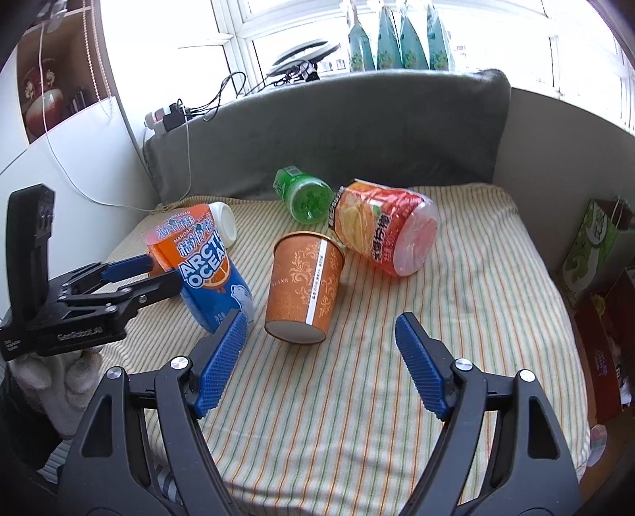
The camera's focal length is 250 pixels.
Q1. If a torch held at the camera lights two identical objects, which ends up lit more strongly, the orange paper cup at pixel (304, 286) or the grey backrest at pixel (357, 131)?
A1. the orange paper cup

Q2. Turn the image a quarter turn counterclockwise. Which of the grey backrest at pixel (357, 131) or the orange paper cup at pixel (304, 286) would then be further right?
A2. the orange paper cup

